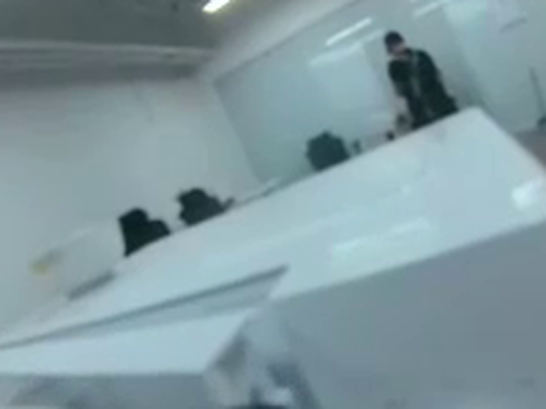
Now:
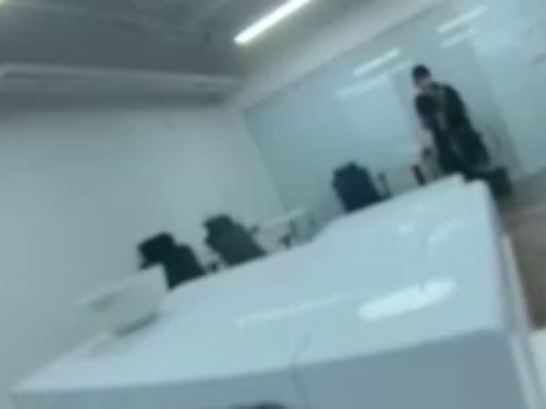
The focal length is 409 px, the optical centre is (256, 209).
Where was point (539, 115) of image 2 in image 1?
[512, 81]
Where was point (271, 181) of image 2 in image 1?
[244, 153]
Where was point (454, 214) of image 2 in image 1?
[455, 136]
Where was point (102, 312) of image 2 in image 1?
[48, 271]
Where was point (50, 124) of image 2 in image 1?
[15, 101]
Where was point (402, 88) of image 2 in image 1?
[375, 56]
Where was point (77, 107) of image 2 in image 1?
[42, 83]
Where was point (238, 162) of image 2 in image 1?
[210, 135]
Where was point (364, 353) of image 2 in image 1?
[377, 274]
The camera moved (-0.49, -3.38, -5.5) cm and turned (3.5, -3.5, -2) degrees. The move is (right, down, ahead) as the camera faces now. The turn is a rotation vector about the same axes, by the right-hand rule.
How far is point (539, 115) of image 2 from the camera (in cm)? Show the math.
In image 1: (512, 81)
Lens distortion: too large to triangulate
Estimated depth ≈ 428.0 cm
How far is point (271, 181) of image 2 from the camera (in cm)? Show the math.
In image 1: (244, 153)
Lens distortion: small
Corrected for the turn = (244, 153) rotated by (-3.5, 3.5, 2) degrees = (271, 178)
Disparity in y = 178 − 181 = -3 px, too small to triangulate
Estimated depth ≈ 613.1 cm
